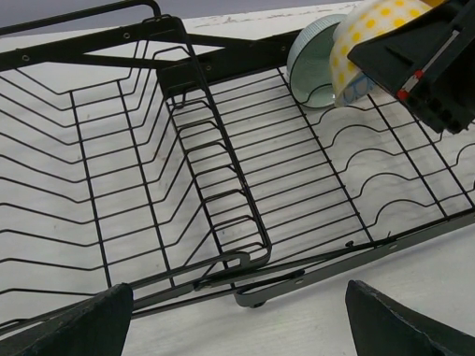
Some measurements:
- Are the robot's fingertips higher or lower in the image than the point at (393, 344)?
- higher
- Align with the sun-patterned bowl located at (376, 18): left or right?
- right
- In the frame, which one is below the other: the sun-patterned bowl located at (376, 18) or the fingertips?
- the fingertips
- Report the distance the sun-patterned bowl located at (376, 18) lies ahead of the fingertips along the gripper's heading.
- approx. 0.252 m
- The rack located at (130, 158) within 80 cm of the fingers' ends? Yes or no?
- yes
